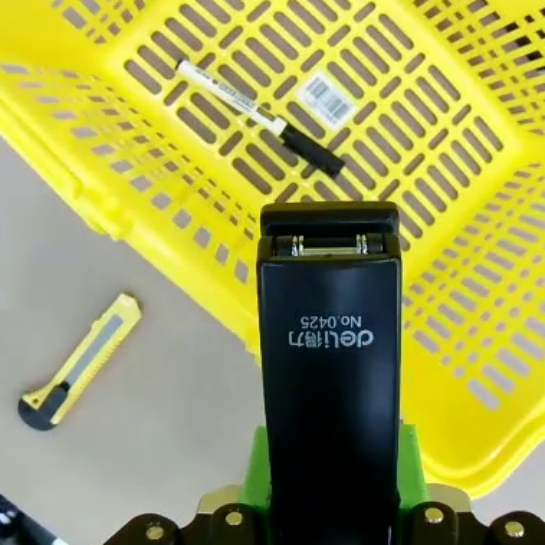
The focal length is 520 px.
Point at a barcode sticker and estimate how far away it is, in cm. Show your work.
Position in the image: (321, 95)
Edges: (306, 81), (346, 121)
Size in pixels = √((346 - 306)² + (121 - 81)²) = 57 px
Physical size ≈ 4.1 cm
Distance from the camera = focal length × physical size / size in pixels = 520 × 4.1 / 57 = 37.4 cm
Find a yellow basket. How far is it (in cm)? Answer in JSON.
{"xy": [538, 121], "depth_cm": 35.2}
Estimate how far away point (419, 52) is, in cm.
36.4
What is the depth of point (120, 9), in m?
0.281
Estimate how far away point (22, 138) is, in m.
0.165
